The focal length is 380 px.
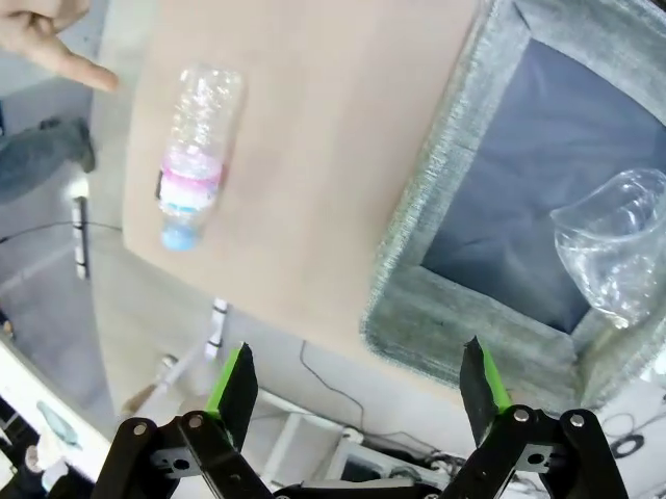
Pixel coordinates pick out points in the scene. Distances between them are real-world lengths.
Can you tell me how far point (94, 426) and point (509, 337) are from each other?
3.396ft

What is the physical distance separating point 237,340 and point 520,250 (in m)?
1.678

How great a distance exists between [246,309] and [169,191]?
0.523 feet

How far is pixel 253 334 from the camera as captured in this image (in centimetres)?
172.8

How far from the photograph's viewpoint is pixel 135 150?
0.344 metres

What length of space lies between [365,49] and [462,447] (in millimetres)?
1964

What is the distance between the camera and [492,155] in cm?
25.4

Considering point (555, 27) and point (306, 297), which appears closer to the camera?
point (555, 27)

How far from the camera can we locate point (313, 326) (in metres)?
0.378

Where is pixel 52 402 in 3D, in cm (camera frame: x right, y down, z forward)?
(-80.6, 41.9, 79.8)

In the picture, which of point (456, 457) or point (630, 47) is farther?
point (456, 457)

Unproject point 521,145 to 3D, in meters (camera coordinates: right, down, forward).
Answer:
(0.135, -0.081, 0.244)

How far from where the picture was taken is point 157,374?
2.156 m

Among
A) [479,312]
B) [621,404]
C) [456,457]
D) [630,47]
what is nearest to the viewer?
[630,47]

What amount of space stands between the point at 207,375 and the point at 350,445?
2.875 ft

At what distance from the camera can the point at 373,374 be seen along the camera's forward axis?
5.351 feet

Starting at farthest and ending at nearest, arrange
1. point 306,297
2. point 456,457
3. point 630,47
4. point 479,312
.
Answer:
point 456,457
point 306,297
point 479,312
point 630,47

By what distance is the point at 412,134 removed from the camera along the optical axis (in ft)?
0.890

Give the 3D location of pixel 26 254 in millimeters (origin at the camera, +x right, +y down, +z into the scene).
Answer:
(-2066, -10, 1918)

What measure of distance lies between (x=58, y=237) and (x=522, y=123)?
233.4cm

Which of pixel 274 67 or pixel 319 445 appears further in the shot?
pixel 319 445

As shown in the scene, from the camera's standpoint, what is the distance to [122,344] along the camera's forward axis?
6.971ft

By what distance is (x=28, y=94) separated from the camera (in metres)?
1.437
